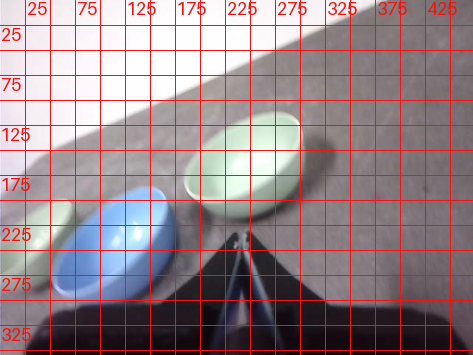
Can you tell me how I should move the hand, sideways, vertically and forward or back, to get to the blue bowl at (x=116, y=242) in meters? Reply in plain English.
0.151 m left, 0.148 m down and 0.231 m forward to reach the blue bowl at (x=116, y=242).
